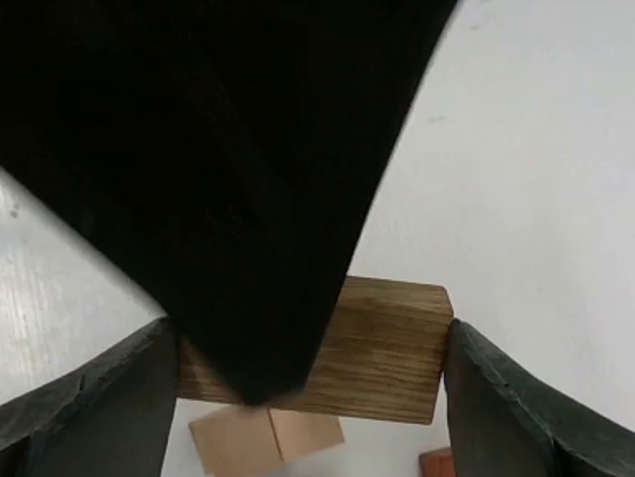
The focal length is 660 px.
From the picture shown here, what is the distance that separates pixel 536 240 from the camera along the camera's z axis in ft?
1.568

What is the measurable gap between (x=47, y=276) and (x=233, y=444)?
0.620ft

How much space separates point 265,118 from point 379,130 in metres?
0.015

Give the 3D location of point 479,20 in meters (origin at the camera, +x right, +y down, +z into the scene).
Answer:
(0.129, -0.173, 0.517)

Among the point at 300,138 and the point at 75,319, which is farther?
the point at 75,319

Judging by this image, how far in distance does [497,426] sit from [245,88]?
0.197 feet

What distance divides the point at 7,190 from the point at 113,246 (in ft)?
1.205

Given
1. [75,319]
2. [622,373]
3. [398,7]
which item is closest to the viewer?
[398,7]

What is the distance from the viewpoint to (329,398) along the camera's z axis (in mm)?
147

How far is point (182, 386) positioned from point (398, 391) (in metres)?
0.049

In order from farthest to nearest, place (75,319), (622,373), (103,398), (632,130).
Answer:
(632,130), (622,373), (75,319), (103,398)

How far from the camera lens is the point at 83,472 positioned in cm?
9.3

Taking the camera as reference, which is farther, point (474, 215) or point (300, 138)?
point (474, 215)

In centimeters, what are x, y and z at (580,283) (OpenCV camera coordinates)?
(19.5, 3.3, 47.6)

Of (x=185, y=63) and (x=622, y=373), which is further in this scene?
(x=622, y=373)

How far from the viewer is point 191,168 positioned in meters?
0.088

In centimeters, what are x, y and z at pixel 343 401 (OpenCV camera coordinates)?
(0.6, 3.7, 14.7)

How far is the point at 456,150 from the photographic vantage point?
48.4cm

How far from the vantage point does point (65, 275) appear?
411 mm

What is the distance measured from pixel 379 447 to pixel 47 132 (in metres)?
0.376

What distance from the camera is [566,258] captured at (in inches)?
18.82

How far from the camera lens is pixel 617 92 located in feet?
1.720

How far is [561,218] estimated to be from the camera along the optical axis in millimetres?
486
